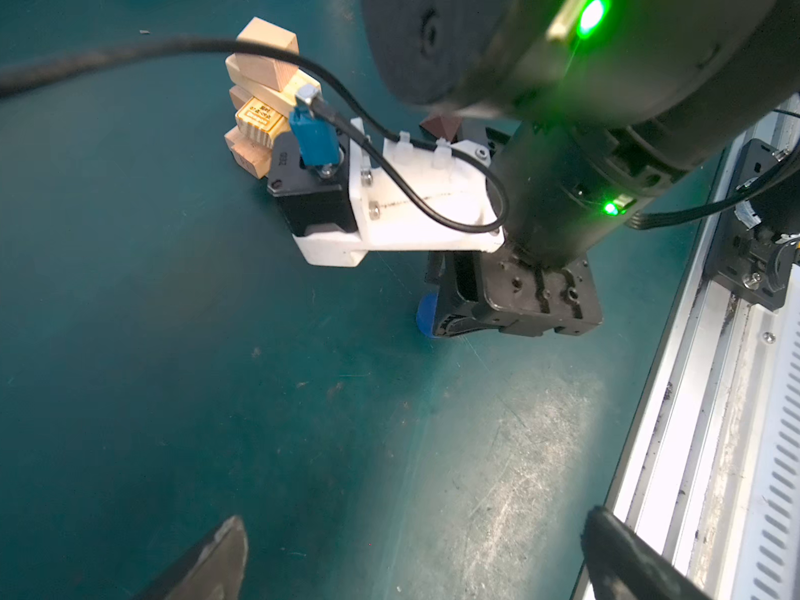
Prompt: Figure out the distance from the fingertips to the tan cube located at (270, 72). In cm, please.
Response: 25.4 cm

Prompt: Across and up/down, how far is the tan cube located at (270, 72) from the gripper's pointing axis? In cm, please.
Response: left: 8.6 cm, then up: 13.0 cm

